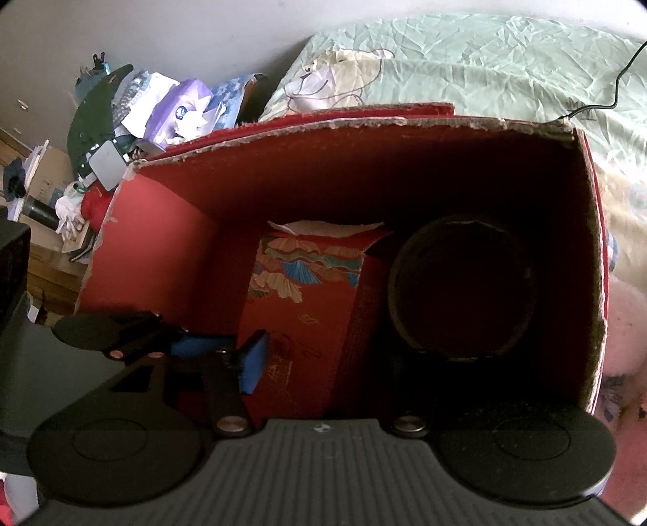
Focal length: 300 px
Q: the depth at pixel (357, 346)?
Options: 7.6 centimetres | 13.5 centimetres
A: 13.5 centimetres
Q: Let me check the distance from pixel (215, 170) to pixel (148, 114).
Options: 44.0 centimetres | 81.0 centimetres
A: 44.0 centimetres
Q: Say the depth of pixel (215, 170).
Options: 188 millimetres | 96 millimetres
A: 188 millimetres
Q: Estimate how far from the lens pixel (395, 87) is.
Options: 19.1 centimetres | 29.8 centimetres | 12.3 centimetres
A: 29.8 centimetres
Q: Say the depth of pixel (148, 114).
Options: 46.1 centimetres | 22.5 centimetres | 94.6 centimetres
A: 46.1 centimetres
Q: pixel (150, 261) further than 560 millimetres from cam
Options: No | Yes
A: No
